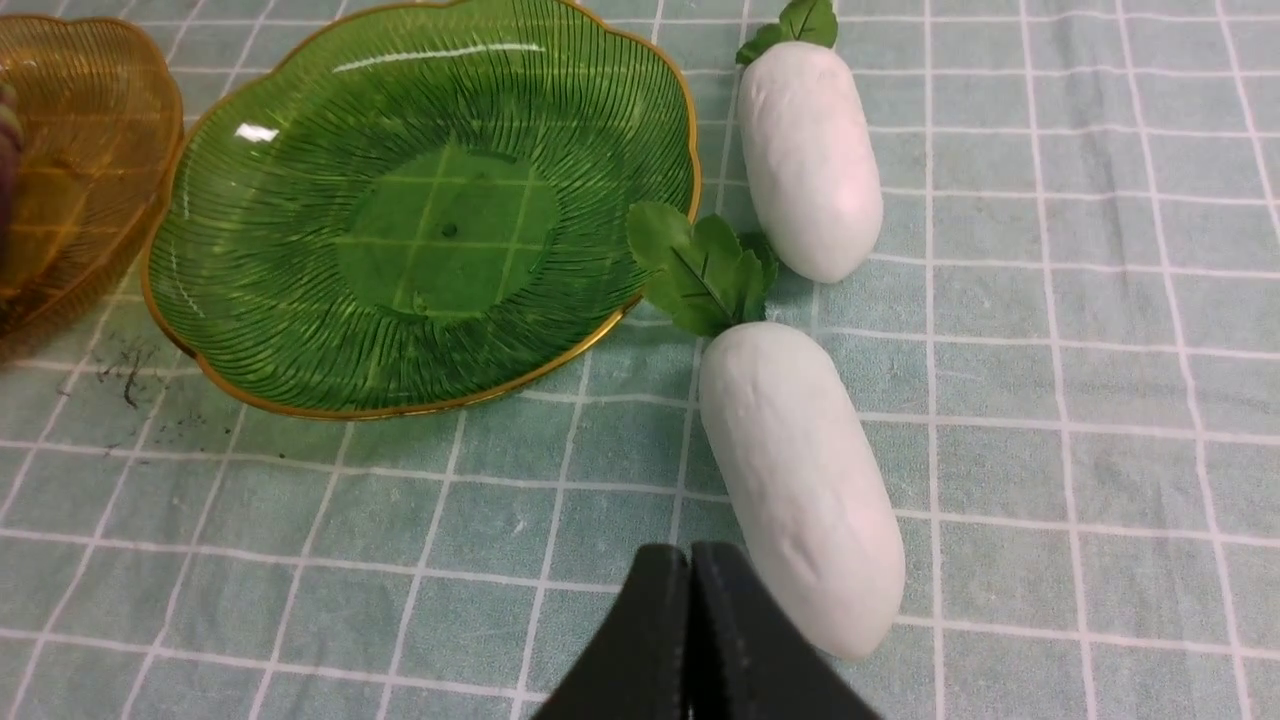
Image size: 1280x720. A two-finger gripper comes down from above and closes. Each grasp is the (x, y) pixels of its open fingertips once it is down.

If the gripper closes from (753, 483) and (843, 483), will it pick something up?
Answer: No

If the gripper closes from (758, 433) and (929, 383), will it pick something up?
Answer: No

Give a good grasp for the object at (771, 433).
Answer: [[701, 515], [896, 460]]

